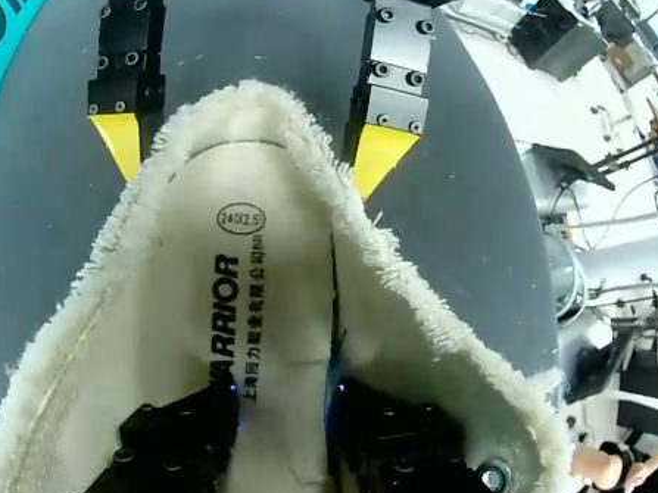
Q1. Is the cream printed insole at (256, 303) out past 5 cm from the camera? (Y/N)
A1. Y

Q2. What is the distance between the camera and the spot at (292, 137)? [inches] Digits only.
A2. 3.7

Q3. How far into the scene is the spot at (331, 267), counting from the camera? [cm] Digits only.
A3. 11.2

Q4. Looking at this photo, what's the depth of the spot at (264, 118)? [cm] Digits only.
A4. 10.1

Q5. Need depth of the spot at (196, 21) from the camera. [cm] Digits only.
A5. 15.1

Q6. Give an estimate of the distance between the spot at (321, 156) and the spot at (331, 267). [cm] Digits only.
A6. 4.0

